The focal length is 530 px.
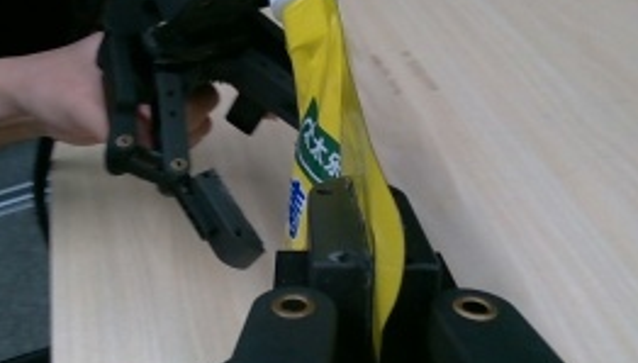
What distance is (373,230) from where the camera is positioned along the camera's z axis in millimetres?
81

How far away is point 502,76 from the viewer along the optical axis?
39.6cm

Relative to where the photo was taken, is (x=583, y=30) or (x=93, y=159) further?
(x=583, y=30)

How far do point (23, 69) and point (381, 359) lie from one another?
0.928 feet

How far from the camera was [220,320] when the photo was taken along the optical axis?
299mm

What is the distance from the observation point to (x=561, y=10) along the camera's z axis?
17.19 inches

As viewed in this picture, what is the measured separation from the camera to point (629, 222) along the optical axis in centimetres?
30.9

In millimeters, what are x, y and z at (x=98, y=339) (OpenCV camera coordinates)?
(-126, 91, 297)

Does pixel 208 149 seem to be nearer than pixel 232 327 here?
No

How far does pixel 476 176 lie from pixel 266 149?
0.14 meters

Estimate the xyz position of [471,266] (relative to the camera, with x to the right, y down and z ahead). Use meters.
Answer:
(0.086, 0.048, 0.304)

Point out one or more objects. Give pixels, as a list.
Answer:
- yellow pouch [332,132]

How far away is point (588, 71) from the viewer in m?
0.39

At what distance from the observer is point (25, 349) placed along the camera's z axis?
100.7cm

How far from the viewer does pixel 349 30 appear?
45.4 centimetres

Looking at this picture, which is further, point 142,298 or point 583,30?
point 583,30

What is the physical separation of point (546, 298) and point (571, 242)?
0.04 metres

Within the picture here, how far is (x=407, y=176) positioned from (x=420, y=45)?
5.36 inches
